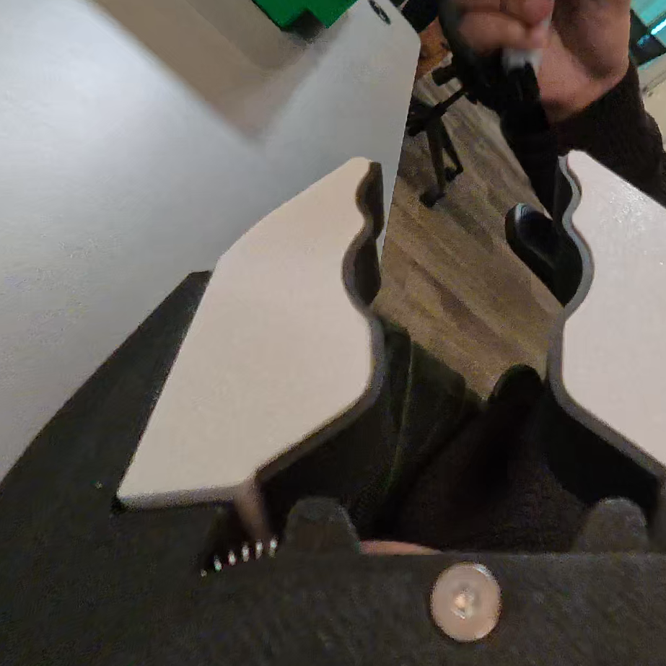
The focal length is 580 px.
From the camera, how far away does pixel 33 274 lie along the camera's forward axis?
18.7 cm

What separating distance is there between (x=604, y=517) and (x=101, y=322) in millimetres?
165

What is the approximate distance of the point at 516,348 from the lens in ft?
7.12

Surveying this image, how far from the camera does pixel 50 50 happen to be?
230 millimetres

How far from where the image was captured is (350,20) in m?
0.50

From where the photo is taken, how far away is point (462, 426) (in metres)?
0.42

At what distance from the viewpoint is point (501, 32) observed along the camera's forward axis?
265 mm

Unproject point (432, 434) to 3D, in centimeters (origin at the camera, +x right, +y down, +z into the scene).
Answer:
(6.8, 6.3, 39.0)

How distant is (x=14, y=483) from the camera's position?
3.11 inches

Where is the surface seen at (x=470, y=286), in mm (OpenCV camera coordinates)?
(524, -171, 2156)

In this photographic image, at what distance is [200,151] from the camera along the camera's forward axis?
26.2cm

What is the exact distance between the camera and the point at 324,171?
32.6 centimetres

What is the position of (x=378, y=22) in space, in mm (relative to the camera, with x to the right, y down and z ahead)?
(44, -317, 555)
